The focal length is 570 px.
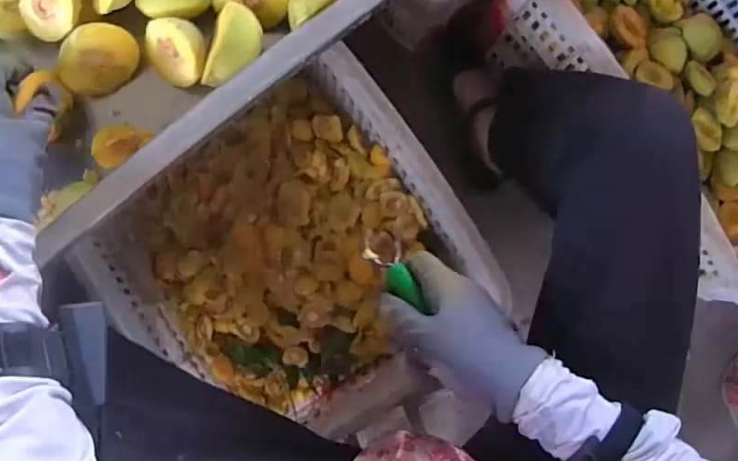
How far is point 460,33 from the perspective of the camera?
2.620ft

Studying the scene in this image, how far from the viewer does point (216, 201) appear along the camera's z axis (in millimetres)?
691

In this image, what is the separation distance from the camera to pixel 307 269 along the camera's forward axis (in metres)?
0.627

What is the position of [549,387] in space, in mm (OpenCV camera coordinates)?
(124, 102, 355)

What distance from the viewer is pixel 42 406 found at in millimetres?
275

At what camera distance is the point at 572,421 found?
34.5 cm

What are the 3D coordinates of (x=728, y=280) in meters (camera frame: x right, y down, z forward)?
(0.456, 0.065, 0.603)

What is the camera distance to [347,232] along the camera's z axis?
638 mm

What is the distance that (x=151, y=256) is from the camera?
27.80 inches

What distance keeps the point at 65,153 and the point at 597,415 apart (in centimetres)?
44.5

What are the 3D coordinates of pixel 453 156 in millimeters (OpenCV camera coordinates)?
(112, -94, 733)

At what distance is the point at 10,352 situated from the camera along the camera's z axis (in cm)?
27.6

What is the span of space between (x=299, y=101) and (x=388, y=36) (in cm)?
17.3

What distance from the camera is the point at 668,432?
1.090 ft
